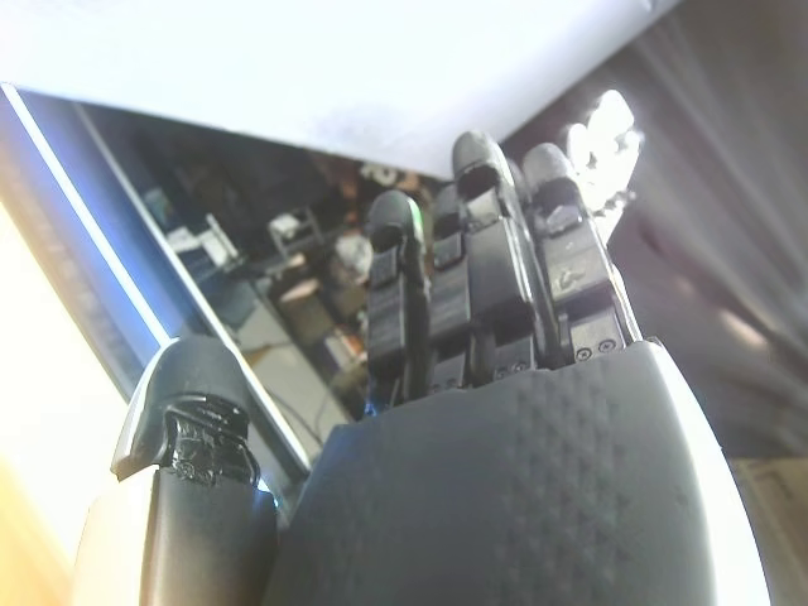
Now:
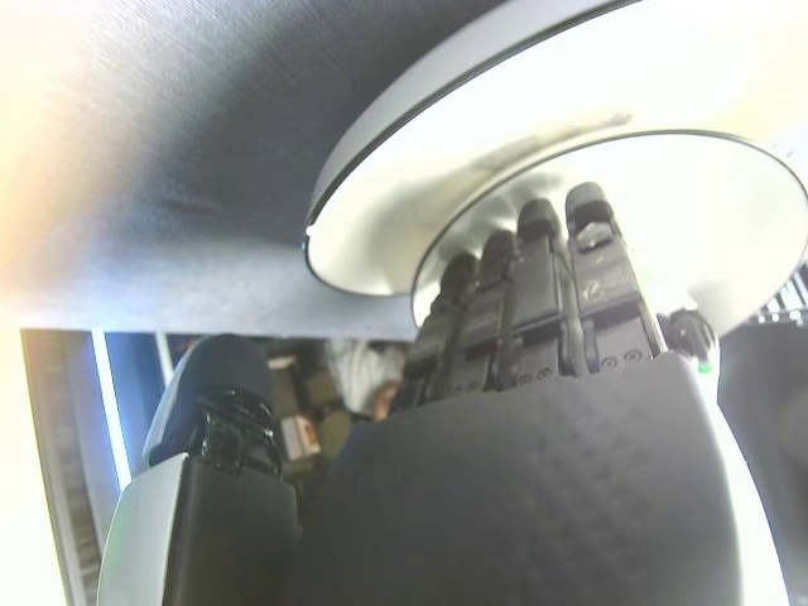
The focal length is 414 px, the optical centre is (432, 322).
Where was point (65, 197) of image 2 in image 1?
out of view
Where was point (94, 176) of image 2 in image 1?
out of view
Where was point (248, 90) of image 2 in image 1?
out of view
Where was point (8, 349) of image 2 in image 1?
out of view
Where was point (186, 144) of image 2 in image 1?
out of view
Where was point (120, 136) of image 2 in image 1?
out of view
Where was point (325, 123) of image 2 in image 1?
out of view
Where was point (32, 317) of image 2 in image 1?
out of view
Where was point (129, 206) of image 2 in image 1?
out of view
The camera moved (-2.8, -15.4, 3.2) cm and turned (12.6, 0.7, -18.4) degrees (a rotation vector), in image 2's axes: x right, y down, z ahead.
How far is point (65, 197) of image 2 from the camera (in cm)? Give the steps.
In image 1: out of view, so can't triangulate
Depth ≈ 11.2 cm
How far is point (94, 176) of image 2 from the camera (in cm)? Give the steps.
In image 1: out of view, so can't triangulate
Depth ≈ 10.9 cm
